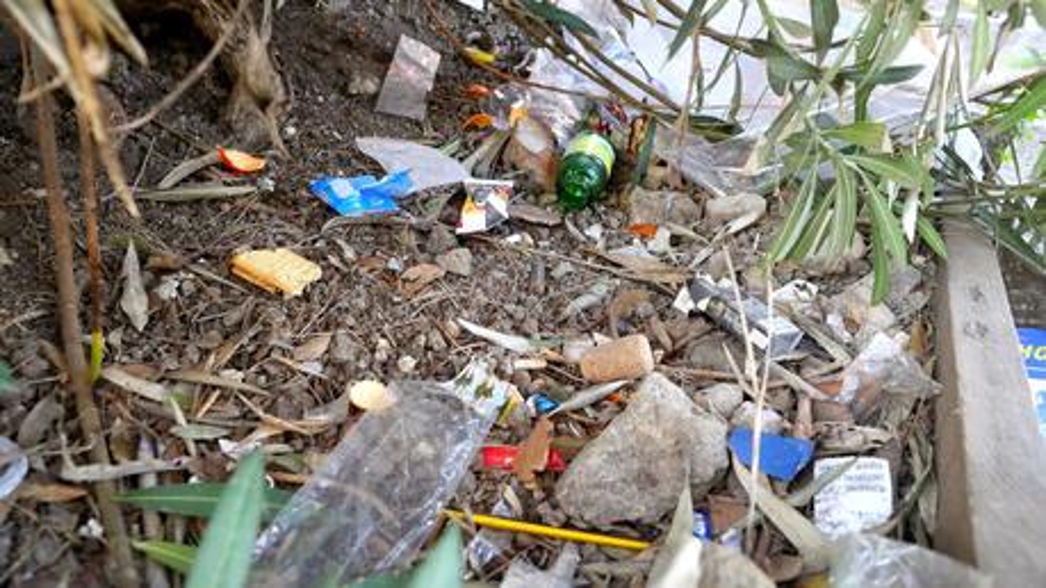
longest dimension the green leaf at column 197, row 500
I need it in centimeters. Reply in plain English.
Answer:
At its longest, the green leaf at column 197, row 500 measures roughly 10.5 centimetres.
longest dimension the large rock
I need it in centimeters. Reply in plain English.
Answer:
At its longest, the large rock measures roughly 11.7 centimetres.
longest dimension the blue plastic fragment at column 363, row 192
I need it in centimeters. Reply in plain English.
Answer:
At its longest, the blue plastic fragment at column 363, row 192 measures roughly 7.4 centimetres.
How much is the width of the green leaf at column 197, row 500? I need it in centimeters. Reply in plain English.
Answer:
The physical width of the green leaf at column 197, row 500 comes out to 2.0 centimetres.
Pick the farther one: the blue plastic fragment at column 363, row 192 or the large rock. Reply in plain English.
Answer:
Measured from the camera, the farther of the blue plastic fragment at column 363, row 192 and the large rock is the blue plastic fragment.
